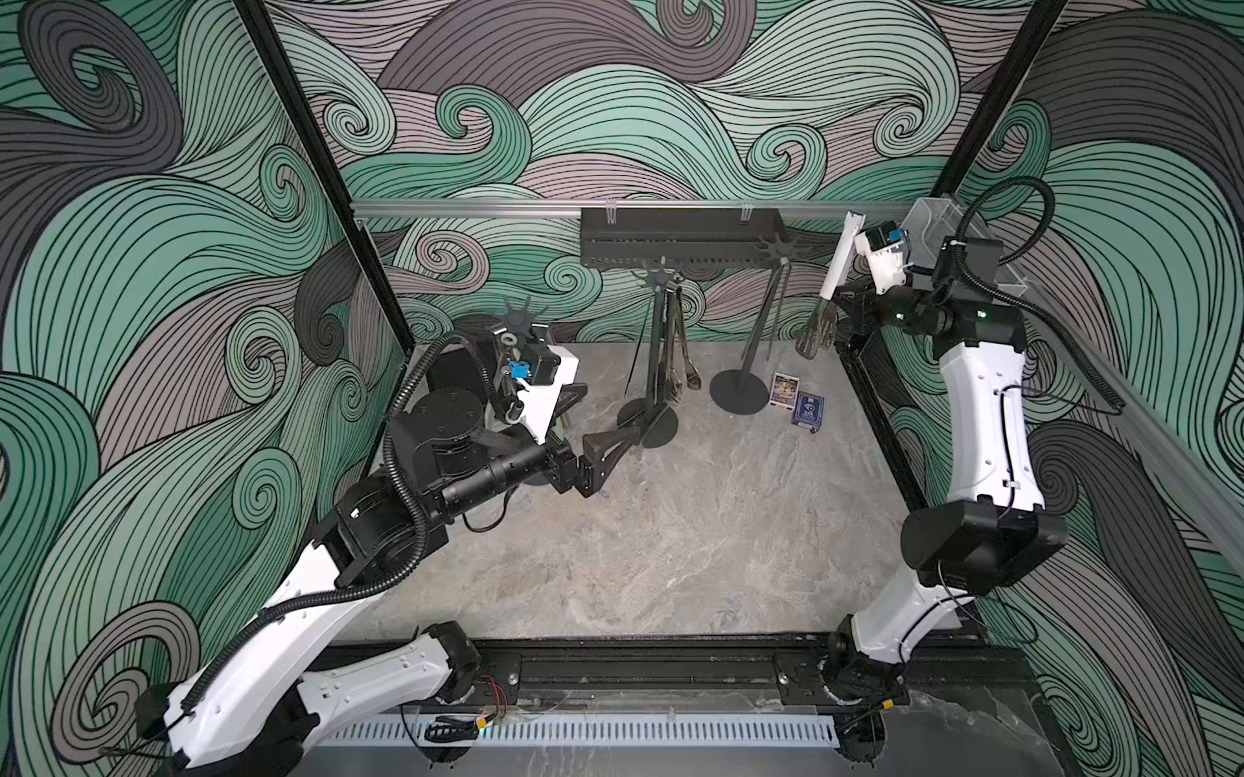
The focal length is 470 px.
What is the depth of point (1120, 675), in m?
0.634
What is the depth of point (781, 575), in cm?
86.1
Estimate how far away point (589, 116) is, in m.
0.857
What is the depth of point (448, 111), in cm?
84.9
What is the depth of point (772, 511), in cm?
94.5
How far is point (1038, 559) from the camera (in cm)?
44.8
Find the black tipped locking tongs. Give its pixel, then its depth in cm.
(673, 297), 75.3 cm
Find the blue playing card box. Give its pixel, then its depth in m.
(808, 411), 1.077 m
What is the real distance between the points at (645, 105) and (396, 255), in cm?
63.5
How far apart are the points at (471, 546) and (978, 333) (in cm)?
85.0
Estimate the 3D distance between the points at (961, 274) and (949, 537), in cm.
30.8
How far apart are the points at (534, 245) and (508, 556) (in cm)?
66.3
